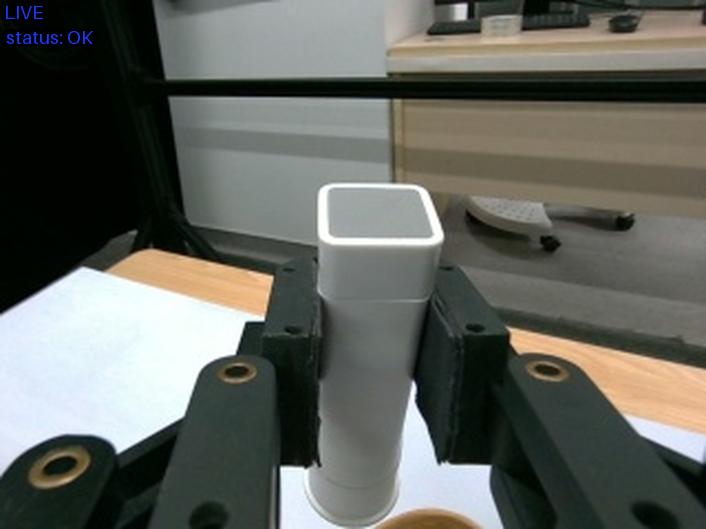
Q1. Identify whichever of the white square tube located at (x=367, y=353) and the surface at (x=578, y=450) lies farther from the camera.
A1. white square tube located at (x=367, y=353)

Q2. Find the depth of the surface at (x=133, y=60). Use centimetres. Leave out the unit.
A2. 130

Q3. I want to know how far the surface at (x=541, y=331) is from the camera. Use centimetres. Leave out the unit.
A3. 138

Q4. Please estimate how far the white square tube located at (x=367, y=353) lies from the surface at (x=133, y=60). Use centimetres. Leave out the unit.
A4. 148

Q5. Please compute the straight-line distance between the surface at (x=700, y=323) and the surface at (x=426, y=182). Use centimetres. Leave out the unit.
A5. 85

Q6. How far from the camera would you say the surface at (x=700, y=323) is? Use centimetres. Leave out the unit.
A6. 138

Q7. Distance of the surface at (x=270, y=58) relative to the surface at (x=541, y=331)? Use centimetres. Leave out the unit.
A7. 110

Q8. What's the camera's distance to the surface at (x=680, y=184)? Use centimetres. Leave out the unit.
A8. 118

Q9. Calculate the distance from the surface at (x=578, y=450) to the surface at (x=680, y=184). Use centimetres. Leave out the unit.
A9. 137

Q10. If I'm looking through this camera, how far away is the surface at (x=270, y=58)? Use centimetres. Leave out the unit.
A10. 137

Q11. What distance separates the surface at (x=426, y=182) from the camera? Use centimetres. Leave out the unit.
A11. 147

